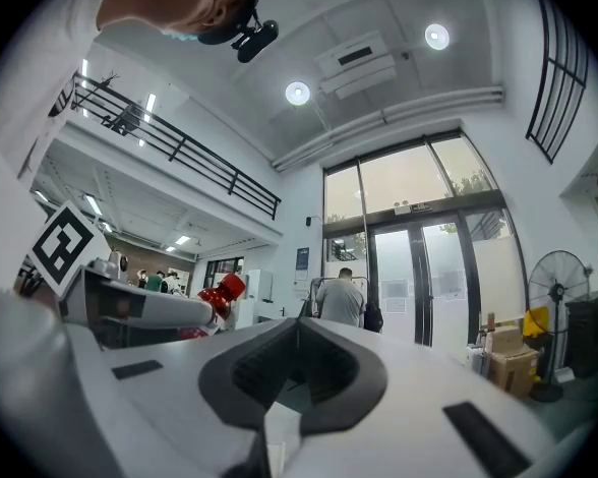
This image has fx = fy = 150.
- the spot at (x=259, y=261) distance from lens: 3.90 meters
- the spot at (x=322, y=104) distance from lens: 3.24 meters
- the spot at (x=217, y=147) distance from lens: 2.94 meters
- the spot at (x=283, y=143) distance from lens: 4.42 meters
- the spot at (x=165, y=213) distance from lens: 2.87 meters
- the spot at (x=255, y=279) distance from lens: 3.28 meters
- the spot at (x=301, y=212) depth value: 3.58 meters
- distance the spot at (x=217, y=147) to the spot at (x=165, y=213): 1.90 meters
